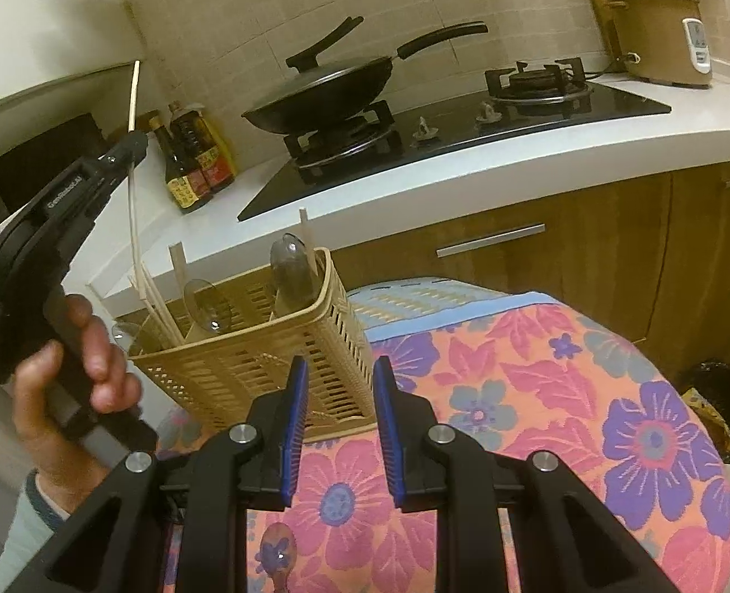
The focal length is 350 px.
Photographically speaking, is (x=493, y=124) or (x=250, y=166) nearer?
(x=493, y=124)

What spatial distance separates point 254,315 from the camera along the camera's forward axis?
0.287 metres

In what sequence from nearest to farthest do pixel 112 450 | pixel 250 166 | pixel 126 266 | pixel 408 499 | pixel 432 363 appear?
pixel 408 499 → pixel 112 450 → pixel 432 363 → pixel 126 266 → pixel 250 166

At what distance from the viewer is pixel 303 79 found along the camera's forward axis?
0.508 metres

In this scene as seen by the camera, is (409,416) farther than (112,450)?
No

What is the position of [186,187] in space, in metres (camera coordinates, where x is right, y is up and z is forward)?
(-0.439, 0.270, 0.738)

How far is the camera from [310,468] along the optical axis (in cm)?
27.2

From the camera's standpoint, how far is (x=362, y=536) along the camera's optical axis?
21.2cm

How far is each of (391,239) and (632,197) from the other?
13.41 inches

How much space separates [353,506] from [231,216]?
1.678ft

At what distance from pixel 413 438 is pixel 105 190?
221 millimetres

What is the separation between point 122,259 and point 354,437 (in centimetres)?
63.8

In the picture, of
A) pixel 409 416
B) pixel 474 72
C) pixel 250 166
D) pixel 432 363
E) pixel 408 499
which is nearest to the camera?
pixel 408 499

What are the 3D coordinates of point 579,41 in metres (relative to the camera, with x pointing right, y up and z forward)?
(0.613, 0.691, 0.608)

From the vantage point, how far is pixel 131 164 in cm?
17.8

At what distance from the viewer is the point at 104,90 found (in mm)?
712

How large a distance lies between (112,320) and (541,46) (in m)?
1.237

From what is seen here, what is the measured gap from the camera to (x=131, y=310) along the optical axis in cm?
55.1

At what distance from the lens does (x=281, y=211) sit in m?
0.466

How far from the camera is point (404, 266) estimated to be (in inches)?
17.48

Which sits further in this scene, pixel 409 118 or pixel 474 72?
pixel 474 72

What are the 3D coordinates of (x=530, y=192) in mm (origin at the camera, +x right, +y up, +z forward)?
(192, 118, 351)

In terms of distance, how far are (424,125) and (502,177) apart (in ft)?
0.535
